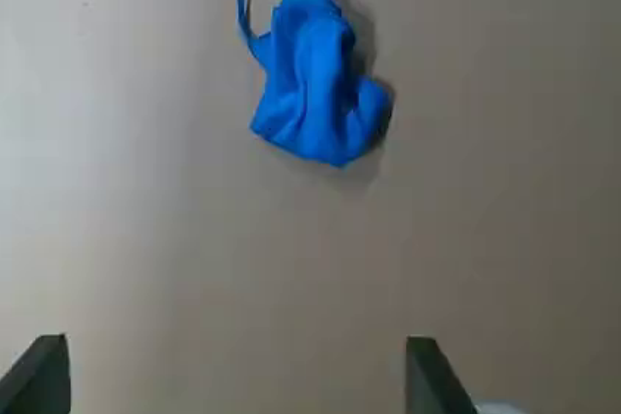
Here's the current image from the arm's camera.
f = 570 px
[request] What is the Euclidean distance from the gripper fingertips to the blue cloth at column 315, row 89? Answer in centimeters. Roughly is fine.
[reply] 37 centimeters
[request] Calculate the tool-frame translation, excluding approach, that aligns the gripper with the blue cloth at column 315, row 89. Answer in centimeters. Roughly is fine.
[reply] 5 centimeters right, 6 centimeters up
